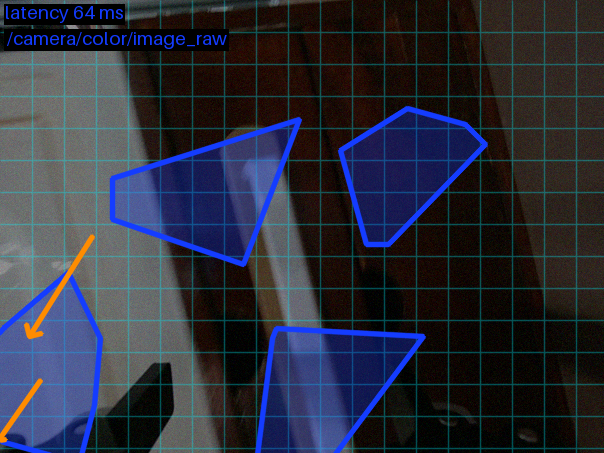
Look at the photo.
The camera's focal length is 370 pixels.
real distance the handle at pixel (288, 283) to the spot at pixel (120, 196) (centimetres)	9
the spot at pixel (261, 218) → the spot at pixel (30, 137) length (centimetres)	12
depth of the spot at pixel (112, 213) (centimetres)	18
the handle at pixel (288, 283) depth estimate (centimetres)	16
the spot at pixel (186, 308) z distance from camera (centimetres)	18
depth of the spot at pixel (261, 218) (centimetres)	16
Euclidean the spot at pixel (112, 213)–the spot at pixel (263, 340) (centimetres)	10
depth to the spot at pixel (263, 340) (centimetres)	19
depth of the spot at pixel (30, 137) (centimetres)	17
